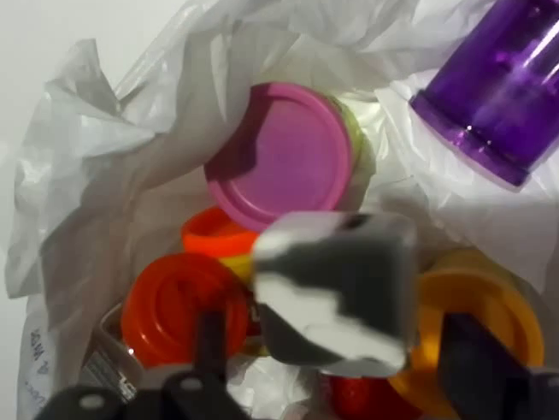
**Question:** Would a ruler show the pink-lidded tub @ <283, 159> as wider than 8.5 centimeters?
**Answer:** No

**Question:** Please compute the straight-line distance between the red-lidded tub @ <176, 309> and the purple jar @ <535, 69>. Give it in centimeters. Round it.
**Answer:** About 13 centimeters apart.

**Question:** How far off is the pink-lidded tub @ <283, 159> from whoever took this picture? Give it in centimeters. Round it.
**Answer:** Its depth is about 21 centimeters.

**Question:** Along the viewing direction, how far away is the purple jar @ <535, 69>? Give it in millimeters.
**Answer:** Maybe 183 millimeters.

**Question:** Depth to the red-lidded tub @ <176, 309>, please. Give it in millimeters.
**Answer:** The red-lidded tub @ <176, 309> sits about 210 millimeters away.

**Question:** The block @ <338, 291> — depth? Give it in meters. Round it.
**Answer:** About 0.17 meters from the camera.

